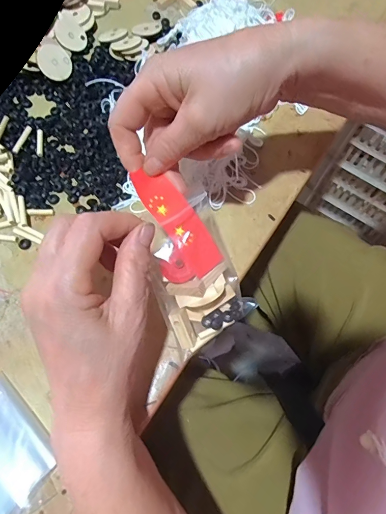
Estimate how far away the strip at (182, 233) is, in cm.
26.1
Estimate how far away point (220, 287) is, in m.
0.259
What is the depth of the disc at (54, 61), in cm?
37.3
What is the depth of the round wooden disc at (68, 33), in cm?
39.6
